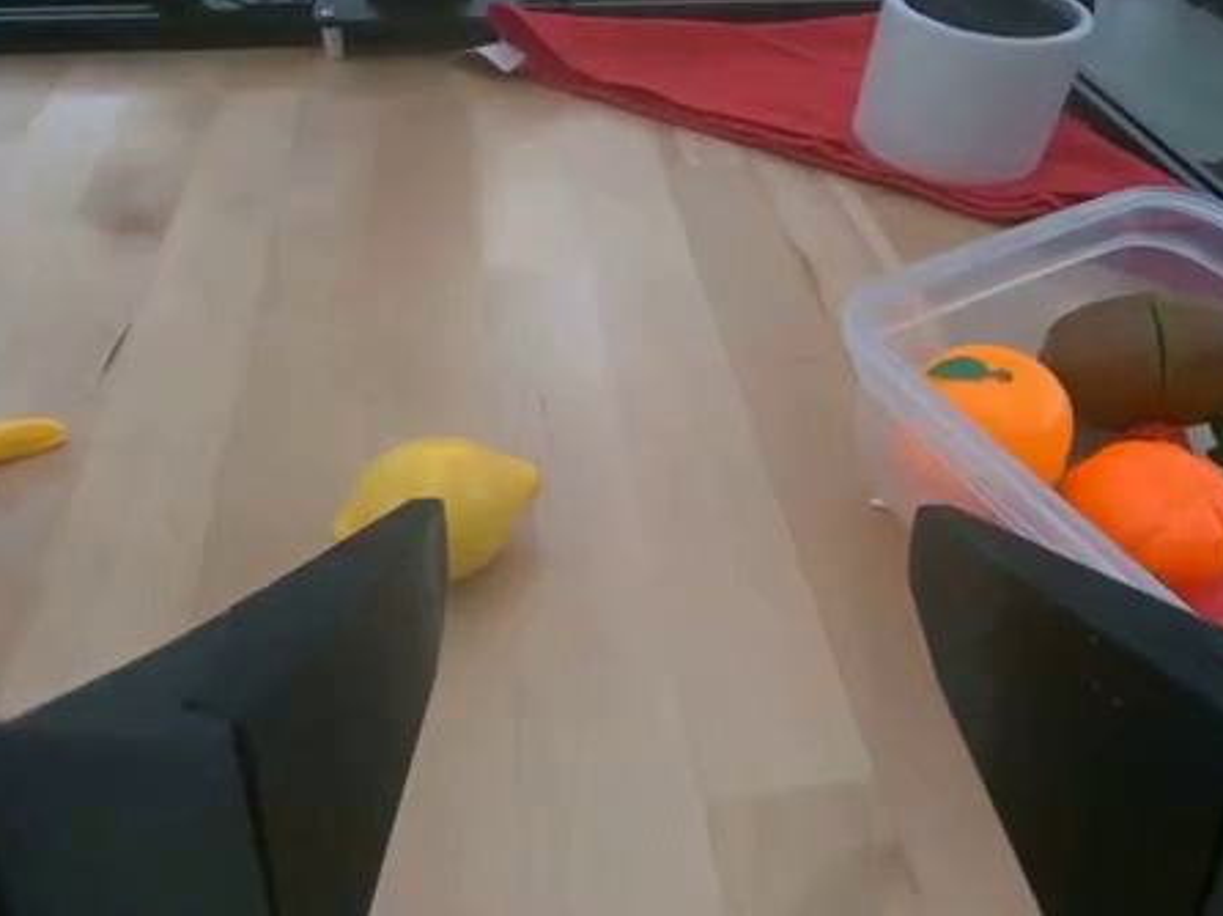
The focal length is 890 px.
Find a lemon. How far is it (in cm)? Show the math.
Position in the image: (448, 467)
Edge pixels: (362, 475), (510, 527)
Span in the image = √((510 - 362)² + (527 - 475)²) = 157 px
Real span ≈ 4.6 cm
Distance = focal length · real span / span in the image = 890 · 4.6 / 157 = 26.1 cm
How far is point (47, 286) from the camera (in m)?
0.376
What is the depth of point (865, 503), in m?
0.303
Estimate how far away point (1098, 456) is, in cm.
27.6
